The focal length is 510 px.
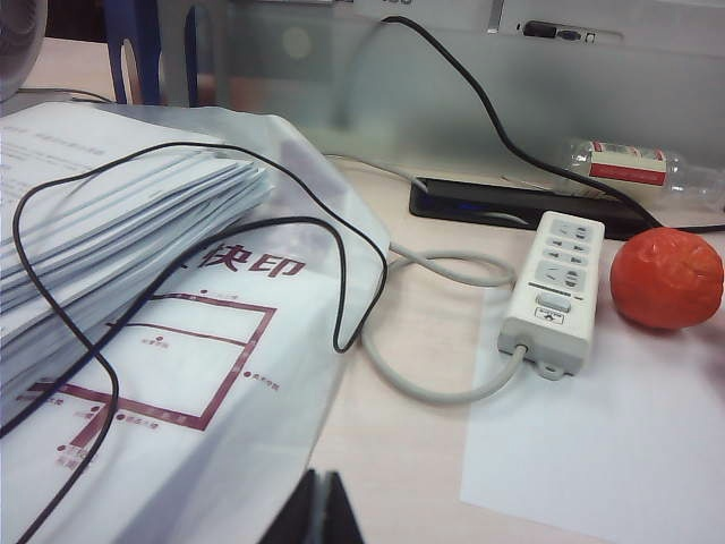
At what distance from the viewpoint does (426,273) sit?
1.430 ft

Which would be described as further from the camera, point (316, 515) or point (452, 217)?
point (452, 217)

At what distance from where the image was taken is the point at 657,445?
0.968ft

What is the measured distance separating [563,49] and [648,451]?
17.84 inches

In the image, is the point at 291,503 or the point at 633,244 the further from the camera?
the point at 633,244

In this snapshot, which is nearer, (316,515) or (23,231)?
(316,515)

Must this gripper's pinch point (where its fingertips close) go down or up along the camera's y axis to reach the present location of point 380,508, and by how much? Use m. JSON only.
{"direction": "down", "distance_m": 0.075}

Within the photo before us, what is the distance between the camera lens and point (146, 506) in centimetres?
21.1

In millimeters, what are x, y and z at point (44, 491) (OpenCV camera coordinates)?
(-132, 88, 208)

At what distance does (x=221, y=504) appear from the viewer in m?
0.235

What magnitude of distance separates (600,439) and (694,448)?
5.4 centimetres

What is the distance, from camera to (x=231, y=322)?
1.000 ft

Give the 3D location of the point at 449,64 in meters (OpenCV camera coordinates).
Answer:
(0.088, -0.241, 0.594)

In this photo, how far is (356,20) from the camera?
22.81 inches

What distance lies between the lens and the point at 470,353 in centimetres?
35.1

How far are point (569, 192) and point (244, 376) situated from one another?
461 mm

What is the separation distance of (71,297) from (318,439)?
14.8cm

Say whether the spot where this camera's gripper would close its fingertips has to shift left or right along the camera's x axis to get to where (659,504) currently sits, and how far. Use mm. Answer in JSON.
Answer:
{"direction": "right", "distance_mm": 155}

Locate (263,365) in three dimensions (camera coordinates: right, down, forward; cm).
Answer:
(-6.0, 5.0, 28.1)

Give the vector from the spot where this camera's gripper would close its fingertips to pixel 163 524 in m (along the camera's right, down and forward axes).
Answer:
(-0.079, 0.068, 0.124)

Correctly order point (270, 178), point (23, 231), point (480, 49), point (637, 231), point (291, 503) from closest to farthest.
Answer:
point (291, 503)
point (23, 231)
point (270, 178)
point (637, 231)
point (480, 49)

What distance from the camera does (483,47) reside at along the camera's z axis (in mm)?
581

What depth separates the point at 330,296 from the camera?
341 millimetres

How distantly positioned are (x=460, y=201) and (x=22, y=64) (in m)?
0.495

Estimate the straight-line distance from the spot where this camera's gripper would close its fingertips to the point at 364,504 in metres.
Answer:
0.170

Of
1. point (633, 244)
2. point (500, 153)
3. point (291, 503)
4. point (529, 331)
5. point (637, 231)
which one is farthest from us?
point (500, 153)

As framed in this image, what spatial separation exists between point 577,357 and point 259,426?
0.651ft
